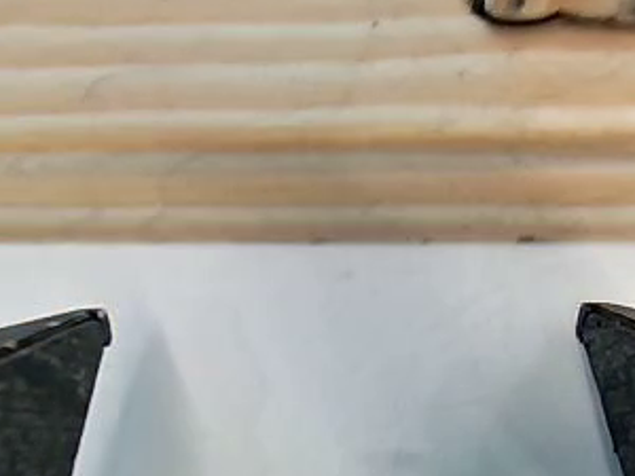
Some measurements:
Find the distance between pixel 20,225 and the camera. 12.4 centimeters
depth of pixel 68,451 8.3 centimeters
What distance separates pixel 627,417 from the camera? 8.0 centimeters
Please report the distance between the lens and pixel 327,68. 11.0 centimeters
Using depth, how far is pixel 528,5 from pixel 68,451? 9.3 centimeters
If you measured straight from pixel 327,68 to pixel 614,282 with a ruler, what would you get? 5.9 centimeters
